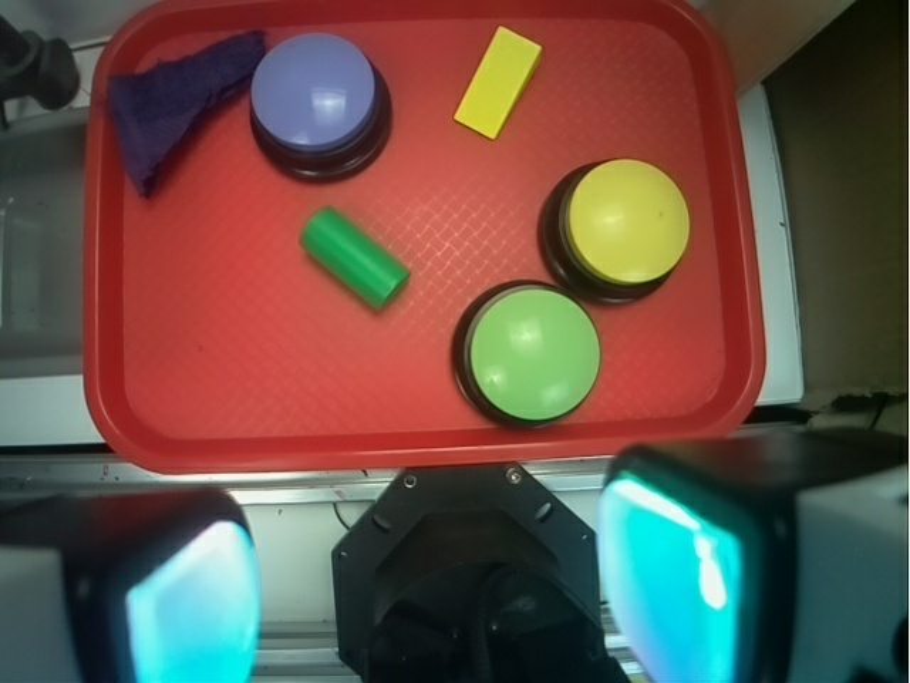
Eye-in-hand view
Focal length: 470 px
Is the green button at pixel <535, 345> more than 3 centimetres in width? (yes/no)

yes

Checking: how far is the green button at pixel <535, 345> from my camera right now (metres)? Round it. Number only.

0.25

